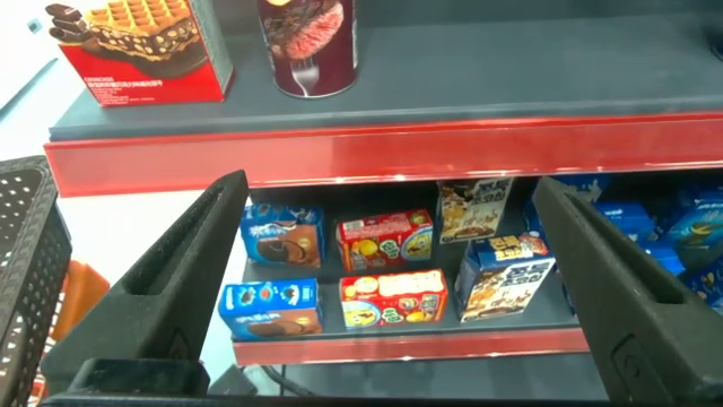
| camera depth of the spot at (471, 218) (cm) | 57.9 |
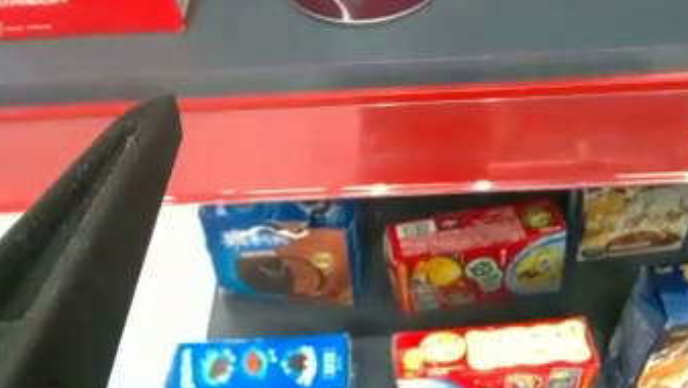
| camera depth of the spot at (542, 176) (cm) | 23.0 |
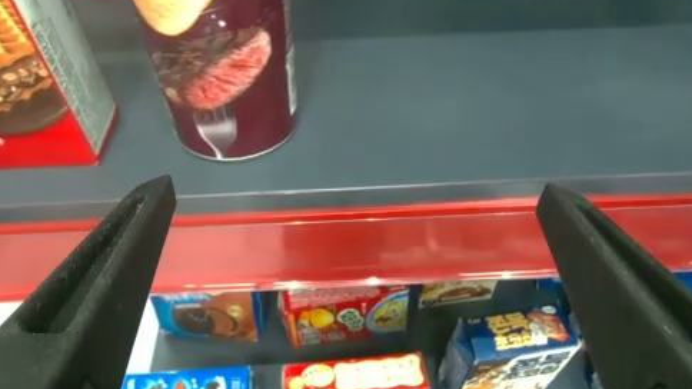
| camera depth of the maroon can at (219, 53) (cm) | 18.4 |
